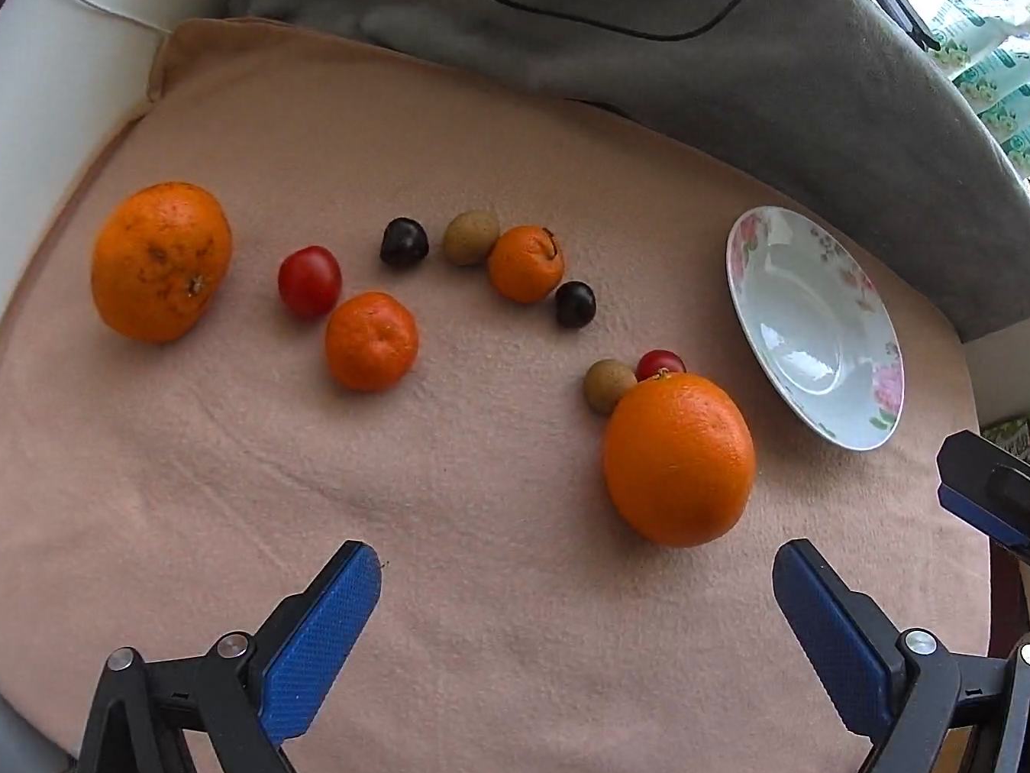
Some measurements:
If the robot must push one through a tight opening, which is the riskier choice, the large orange at (679, 460) or the cherry tomato at (310, 277)?
A: the large orange B: the cherry tomato
-> A
Were the wrist camera rolled upside down about its lens axis, would the large orange at (679, 460) show up to the left or right of the cherry tomato at (310, 277)?
A: right B: left
-> B
If this photo were turned upside down, which would then appear lower in it: the large orange at (679, 460) or the cherry tomato at (310, 277)?
A: the cherry tomato B: the large orange
-> A
When handing tools across in bottom-to-top image order, which of the cherry tomato at (310, 277) or the large orange at (679, 460) passes over first?
A: the large orange B: the cherry tomato
-> A
Of the right or left border of the picture, which does the large orange at (679, 460) sit nearer to?
A: left B: right
-> B
